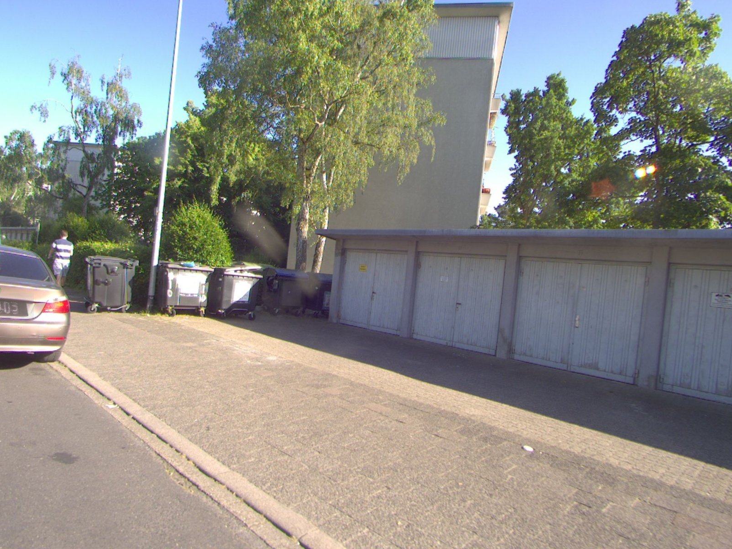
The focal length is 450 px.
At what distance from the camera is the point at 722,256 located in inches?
308

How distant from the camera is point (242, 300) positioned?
12.0 m

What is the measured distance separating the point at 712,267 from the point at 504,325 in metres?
3.90

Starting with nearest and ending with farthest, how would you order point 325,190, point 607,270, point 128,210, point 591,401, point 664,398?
point 591,401
point 664,398
point 607,270
point 325,190
point 128,210

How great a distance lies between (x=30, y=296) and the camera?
514cm

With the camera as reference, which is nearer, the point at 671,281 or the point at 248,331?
the point at 671,281

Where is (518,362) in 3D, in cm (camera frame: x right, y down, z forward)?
(332, 185, 984)

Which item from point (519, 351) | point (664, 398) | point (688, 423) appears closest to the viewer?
point (688, 423)

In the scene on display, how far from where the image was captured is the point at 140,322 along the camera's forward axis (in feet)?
32.7

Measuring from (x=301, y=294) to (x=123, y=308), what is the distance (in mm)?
5274

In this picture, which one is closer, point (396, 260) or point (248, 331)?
point (248, 331)

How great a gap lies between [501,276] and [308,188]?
34.9ft

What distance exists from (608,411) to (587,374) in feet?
9.02

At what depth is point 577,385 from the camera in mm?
8189

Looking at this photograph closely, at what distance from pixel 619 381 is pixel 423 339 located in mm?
4650

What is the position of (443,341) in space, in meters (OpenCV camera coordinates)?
(1.97, 1.63, 11.50)

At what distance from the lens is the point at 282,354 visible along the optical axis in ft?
26.1

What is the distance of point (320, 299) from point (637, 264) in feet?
30.1

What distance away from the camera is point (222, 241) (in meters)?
12.7

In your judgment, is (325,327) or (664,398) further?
(325,327)

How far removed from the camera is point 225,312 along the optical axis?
11.8m

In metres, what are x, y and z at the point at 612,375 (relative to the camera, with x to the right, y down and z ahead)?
(4.84, 1.91, 8.87)

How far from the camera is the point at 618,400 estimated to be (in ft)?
24.1
